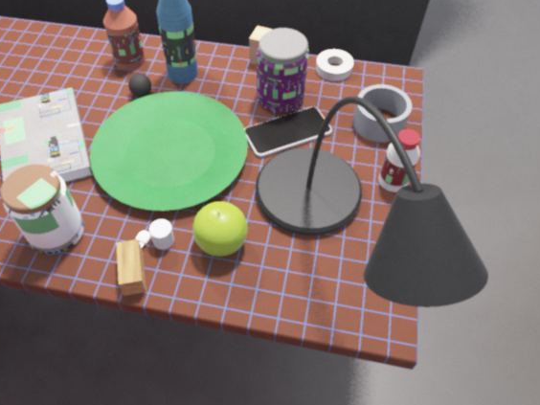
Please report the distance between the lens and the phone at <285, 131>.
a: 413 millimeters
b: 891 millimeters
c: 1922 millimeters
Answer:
b
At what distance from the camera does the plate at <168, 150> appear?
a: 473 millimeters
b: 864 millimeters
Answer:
b
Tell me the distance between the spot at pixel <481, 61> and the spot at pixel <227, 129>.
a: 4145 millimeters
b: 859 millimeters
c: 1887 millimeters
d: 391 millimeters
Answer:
c
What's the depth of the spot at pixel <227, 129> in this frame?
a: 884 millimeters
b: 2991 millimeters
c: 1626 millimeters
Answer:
a
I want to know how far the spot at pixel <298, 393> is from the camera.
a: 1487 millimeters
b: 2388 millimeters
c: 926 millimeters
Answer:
a
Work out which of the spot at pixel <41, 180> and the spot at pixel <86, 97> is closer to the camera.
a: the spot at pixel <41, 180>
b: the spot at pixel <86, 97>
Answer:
a
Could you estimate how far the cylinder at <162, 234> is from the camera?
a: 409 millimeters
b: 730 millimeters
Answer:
b
